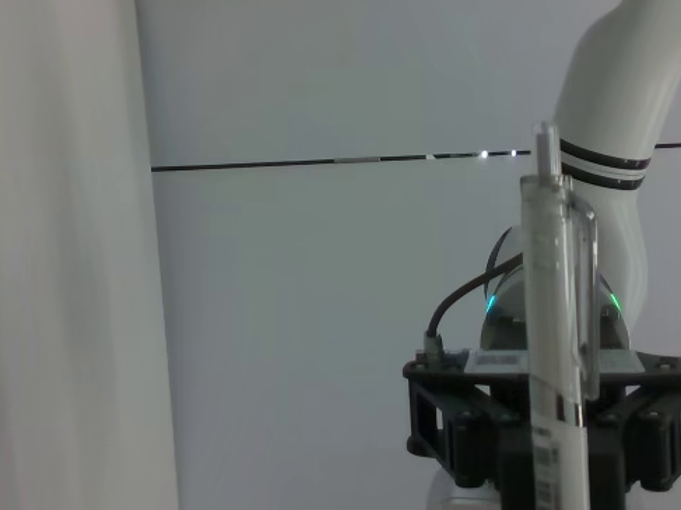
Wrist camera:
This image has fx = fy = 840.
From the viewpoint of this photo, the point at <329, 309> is 84.4 centimeters away.
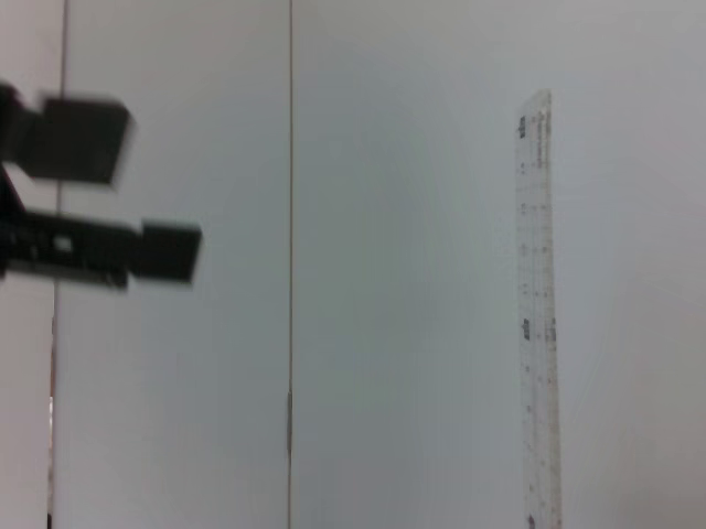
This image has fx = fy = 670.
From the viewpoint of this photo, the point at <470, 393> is 41.7 centimeters away.
